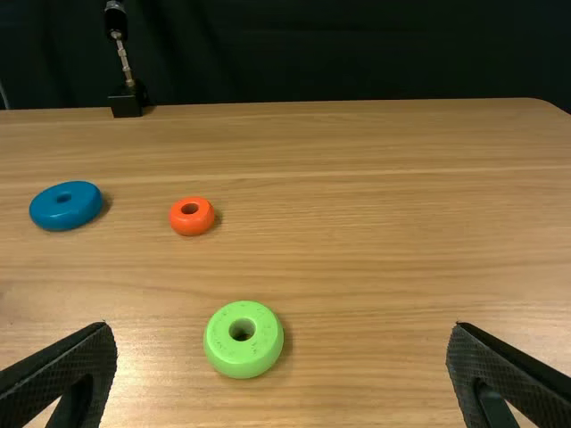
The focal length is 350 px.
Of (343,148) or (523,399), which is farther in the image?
(343,148)

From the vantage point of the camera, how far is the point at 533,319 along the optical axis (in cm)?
25.3

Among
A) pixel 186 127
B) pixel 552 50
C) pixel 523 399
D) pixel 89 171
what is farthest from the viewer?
pixel 552 50

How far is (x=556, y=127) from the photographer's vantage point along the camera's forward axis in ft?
1.64

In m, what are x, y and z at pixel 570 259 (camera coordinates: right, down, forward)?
(0.254, 0.038, 0.300)

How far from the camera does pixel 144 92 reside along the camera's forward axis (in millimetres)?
589

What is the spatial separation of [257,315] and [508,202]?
0.980 feet

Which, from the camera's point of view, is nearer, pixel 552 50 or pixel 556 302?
pixel 556 302

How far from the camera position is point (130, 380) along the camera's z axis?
22.3 cm

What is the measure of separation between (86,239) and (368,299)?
0.27 metres

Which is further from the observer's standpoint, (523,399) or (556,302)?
(556,302)

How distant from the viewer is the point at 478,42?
61.9 cm

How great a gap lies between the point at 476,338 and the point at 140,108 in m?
0.58

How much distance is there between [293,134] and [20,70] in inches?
22.45

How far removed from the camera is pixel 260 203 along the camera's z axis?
369mm

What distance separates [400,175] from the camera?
0.41 metres

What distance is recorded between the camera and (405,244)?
1.041 feet

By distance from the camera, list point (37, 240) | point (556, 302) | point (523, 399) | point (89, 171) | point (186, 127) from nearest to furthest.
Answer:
point (523, 399)
point (556, 302)
point (37, 240)
point (89, 171)
point (186, 127)

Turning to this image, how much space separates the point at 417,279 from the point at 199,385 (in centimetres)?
18.6

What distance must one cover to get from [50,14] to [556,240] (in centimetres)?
81.0

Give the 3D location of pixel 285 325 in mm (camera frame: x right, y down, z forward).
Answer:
(4, 81, 253)

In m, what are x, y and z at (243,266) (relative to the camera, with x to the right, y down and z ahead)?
(-0.032, 0.044, 0.300)

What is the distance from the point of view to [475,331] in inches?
3.27
